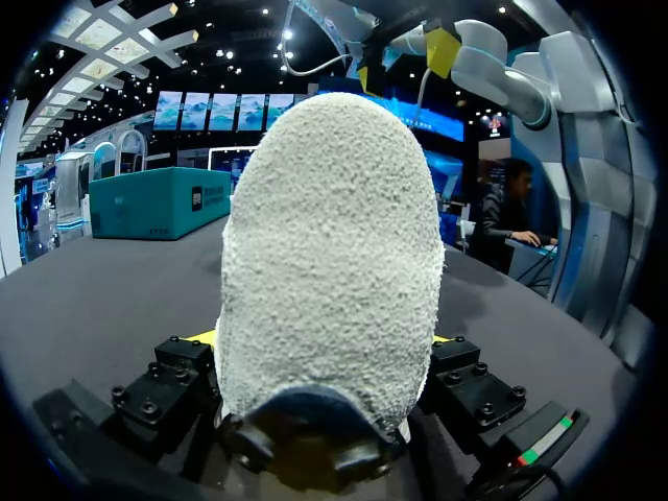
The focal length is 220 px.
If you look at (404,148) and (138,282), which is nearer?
(404,148)

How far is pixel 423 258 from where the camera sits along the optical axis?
0.056 meters

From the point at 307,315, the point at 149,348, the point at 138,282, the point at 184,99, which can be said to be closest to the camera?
the point at 307,315

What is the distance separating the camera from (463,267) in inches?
13.32

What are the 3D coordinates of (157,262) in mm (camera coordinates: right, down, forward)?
(-243, 18, 249)

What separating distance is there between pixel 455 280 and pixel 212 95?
224.68 inches

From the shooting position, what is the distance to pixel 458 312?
195 mm

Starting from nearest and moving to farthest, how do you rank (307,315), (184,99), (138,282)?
(307,315) → (138,282) → (184,99)

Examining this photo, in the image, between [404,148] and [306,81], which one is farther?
[306,81]

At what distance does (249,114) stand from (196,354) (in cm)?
542.5

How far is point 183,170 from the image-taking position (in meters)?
0.348

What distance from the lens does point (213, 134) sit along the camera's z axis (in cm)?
400.4

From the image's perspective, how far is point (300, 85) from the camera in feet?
13.718

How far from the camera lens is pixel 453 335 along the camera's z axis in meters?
0.157

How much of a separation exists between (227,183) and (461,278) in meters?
0.671

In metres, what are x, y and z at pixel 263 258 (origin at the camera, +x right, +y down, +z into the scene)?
(-0.016, 0.002, 0.054)

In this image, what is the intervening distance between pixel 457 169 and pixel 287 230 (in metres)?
3.507

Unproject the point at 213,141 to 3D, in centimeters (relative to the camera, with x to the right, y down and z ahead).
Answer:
(-253.9, -243.4, 406.0)

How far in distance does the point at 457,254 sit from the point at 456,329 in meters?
0.306

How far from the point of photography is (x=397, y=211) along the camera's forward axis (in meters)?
0.055

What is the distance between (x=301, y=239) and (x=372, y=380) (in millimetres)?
41

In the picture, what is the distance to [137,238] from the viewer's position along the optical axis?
13.22 inches

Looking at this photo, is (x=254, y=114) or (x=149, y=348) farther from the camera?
(x=254, y=114)
